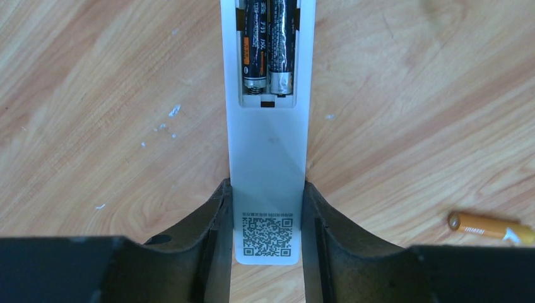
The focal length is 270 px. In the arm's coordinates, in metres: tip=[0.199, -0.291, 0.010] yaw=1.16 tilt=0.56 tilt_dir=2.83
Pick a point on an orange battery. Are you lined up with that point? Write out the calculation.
Orange battery: pixel (504, 230)
Where the gripper would land: (269, 185)
Offset right in the image ≈ 0.128 m
Offset up in the image ≈ -0.018 m
Image right, in the arm's axes = (cos(yaw), sin(yaw)) = (cos(1.16), sin(1.16)) = (0.399, 0.917)
Image up, in the arm's axes = (-sin(yaw), cos(yaw)) = (-0.917, 0.399)
Move = offset right · image right + offset up · image up = 0.128 · (0.399, 0.917) + (-0.018) · (-0.917, 0.399) = (0.068, 0.110) m
Target = tip + move = (0.199, -0.291) + (0.068, 0.110) = (0.267, -0.181) m
Length of the move = √(0.068² + 0.110²) = 0.129 m
Lined up (within 0.02 m)? 0.129 ≥ 0.02, so no
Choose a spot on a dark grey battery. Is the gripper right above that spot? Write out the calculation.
Dark grey battery: pixel (255, 35)
Where the gripper would land: (269, 185)
Offset right in the image ≈ -0.005 m
Offset up in the image ≈ 0.075 m
Image right, in the arm's axes = (cos(yaw), sin(yaw)) = (cos(1.16), sin(1.16)) = (0.399, 0.917)
Image up, in the arm's axes = (-sin(yaw), cos(yaw)) = (-0.917, 0.399)
Move = offset right · image right + offset up · image up = -0.005 · (0.399, 0.917) + 0.075 · (-0.917, 0.399) = (-0.071, 0.025) m
Target = tip + move = (0.199, -0.291) + (-0.071, 0.025) = (0.128, -0.266) m
Length of the move = √((-0.071)² + 0.025²) = 0.075 m
Lined up (within 0.02 m)? 0.075 ≥ 0.02, so no
